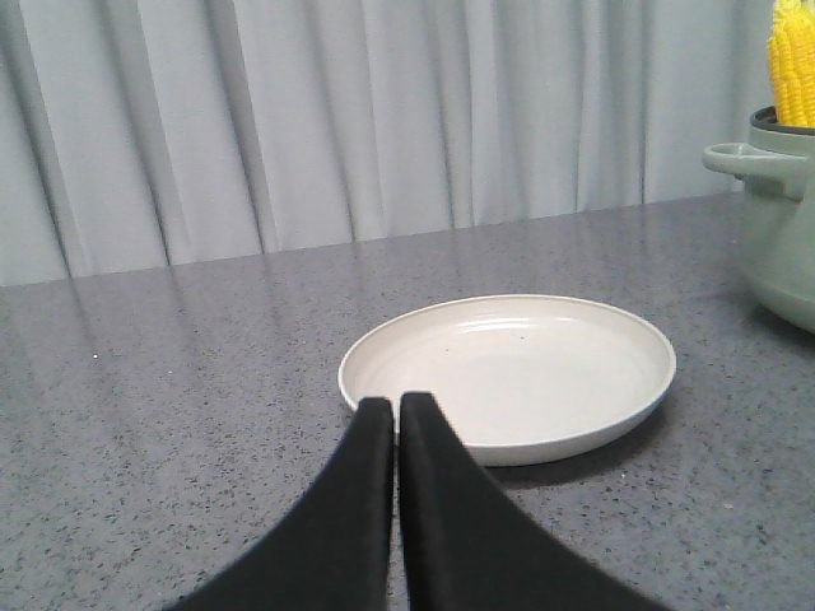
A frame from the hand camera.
Does a leftward nudge carry the corn cob toward the centre or away from the centre of the image?
a. away from the centre b. toward the centre
Answer: b.
With pixel columns counted from the left edge, is the centre column minus the corn cob's column negative or positive?
a. negative b. positive
Answer: a.
To drag the white plate located at (539, 378) toward the middle of the image, which side of it do you hold, right or left?
a. left b. right
Answer: a.
